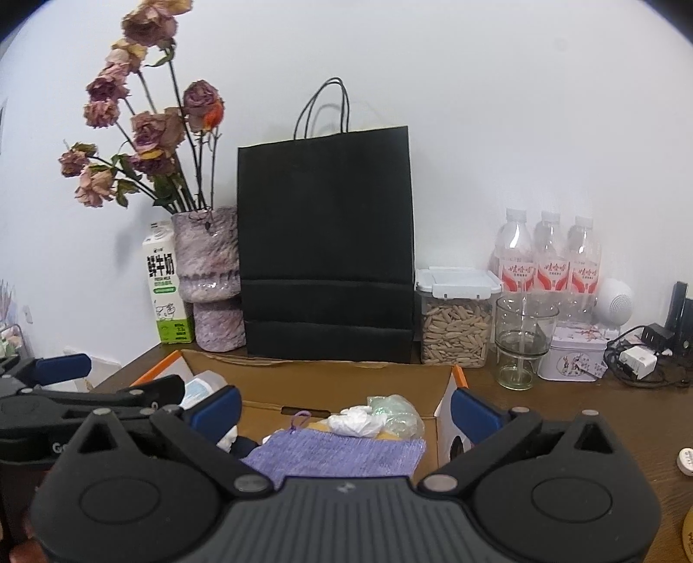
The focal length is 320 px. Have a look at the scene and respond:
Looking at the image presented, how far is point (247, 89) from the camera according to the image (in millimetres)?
464

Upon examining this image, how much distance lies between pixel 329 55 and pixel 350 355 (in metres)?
0.499

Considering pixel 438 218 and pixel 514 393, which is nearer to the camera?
pixel 514 393

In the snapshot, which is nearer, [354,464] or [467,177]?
[354,464]

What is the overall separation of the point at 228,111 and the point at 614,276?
0.766m

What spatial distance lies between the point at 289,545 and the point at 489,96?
56.4cm

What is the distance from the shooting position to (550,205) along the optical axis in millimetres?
423

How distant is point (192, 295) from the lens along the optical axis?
0.473m

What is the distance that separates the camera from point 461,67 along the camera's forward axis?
0.380 m

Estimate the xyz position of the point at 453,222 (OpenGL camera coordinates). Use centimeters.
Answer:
(16.7, 14.3, -47.5)

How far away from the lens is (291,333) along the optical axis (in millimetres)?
469

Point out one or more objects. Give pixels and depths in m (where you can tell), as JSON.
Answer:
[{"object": "seed jar", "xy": [455, 316], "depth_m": 0.411}, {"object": "open cardboard box", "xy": [347, 381], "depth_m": 0.335}, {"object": "glass", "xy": [522, 342]}, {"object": "crinkled clear wrapper", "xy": [401, 414]}, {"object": "blue-white label", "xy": [197, 390]}, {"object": "tin", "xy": [572, 360], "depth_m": 0.363}]

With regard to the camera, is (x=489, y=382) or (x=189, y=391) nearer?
(x=189, y=391)

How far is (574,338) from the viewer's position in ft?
1.186

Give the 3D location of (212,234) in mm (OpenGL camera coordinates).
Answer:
(-207, 119, -452)

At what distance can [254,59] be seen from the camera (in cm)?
44.0

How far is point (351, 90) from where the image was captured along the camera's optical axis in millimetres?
435

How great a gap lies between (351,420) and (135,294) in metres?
0.715
